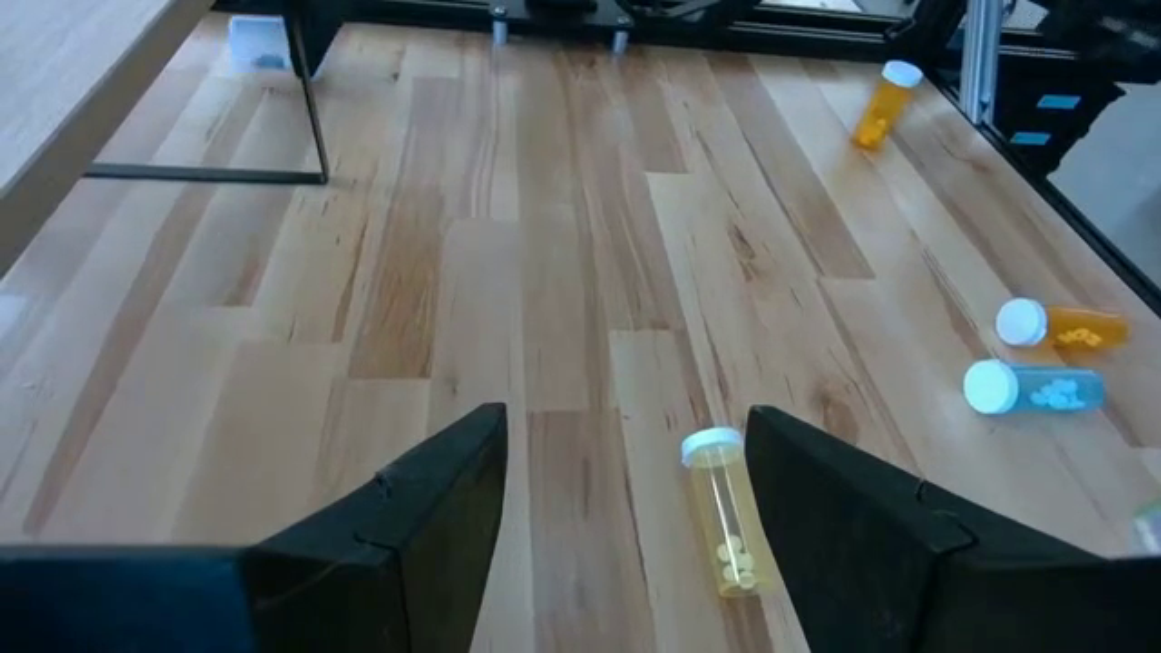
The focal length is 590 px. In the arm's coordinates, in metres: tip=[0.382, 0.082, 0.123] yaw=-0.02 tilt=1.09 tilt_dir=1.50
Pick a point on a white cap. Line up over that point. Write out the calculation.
White cap: at (1022, 318)
Going straight down, the gripper lands at: (577, 641)
Gap right in the image ≈ 0.246 m
Gap up in the image ≈ 0.164 m
Image right, in the arm's axes = (cos(yaw), sin(yaw)) = (cos(-0.02), sin(-0.02)) = (1.000, -0.020)
Image up, in the arm's axes = (-sin(yaw), cos(yaw)) = (0.020, 1.000)
Move = gap right × image right + gap up × image up = 0.246 × (1.000, -0.020) + 0.164 × (0.020, 1.000) = (0.249, 0.159) m
Target = tip + move = (0.382, 0.082) + (0.249, 0.159) = (0.631, 0.241) m
Distance to move = √(0.249² + 0.159²) = 0.295 m
Lined up before moving (within 0.02 m)? 0.295 ≥ 0.02, so no
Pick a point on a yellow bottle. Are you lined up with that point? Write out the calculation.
Yellow bottle: at (900, 80)
Going straight down, the gripper lands at: (577, 641)
Gap right in the image ≈ 0.225 m
Gap up in the image ≈ 0.356 m
Image right, in the arm's axes = (cos(yaw), sin(yaw)) = (cos(-0.02), sin(-0.02)) = (1.000, -0.020)
Image up, in the arm's axes = (-sin(yaw), cos(yaw)) = (0.020, 1.000)
Move = gap right × image right + gap up × image up = 0.225 × (1.000, -0.020) + 0.356 × (0.020, 1.000) = (0.232, 0.351) m
Target = tip + move = (0.382, 0.082) + (0.232, 0.351) = (0.614, 0.433) m
Distance to move = √(0.232² + 0.351²) = 0.421 m
Lined up (within 0.02 m)? 0.421 ≥ 0.02, so no
